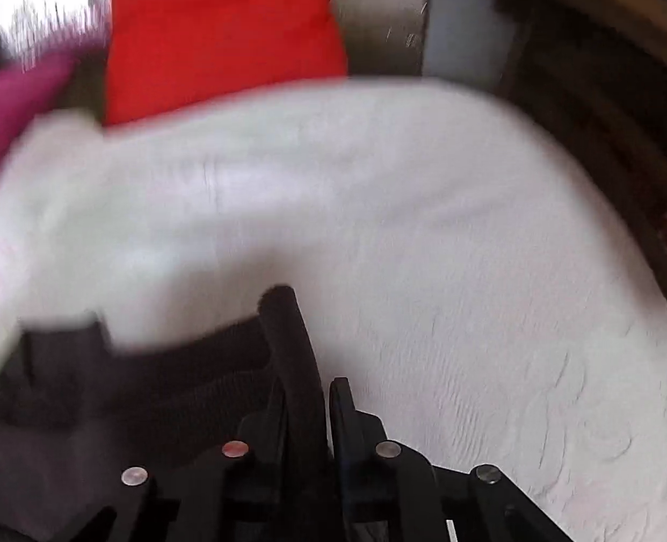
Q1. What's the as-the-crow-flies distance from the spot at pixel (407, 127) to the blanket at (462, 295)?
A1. about 205 mm

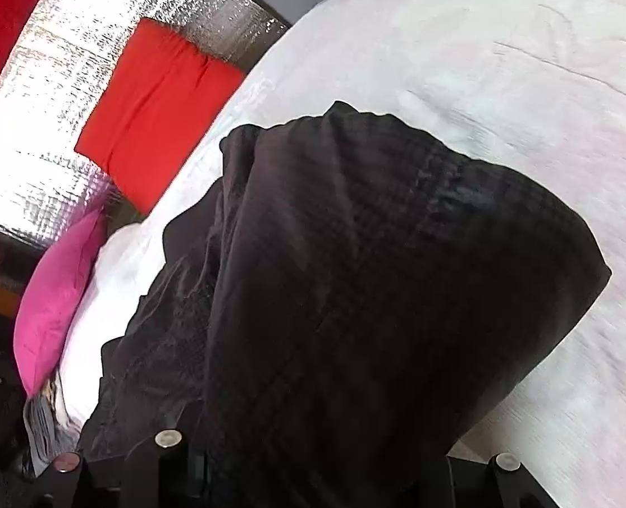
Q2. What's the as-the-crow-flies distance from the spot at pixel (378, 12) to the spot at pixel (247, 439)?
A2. about 408 mm

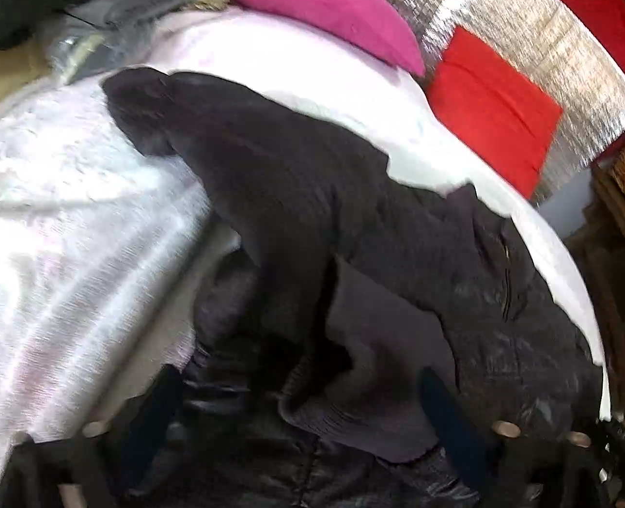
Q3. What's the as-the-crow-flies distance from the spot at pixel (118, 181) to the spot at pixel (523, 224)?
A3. about 621 mm

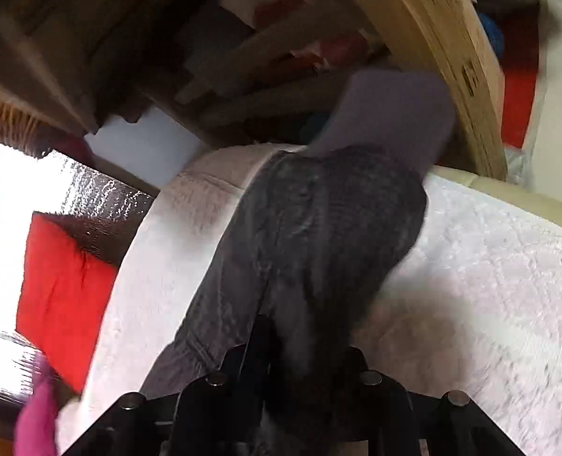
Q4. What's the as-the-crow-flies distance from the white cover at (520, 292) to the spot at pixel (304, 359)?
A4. about 97 mm

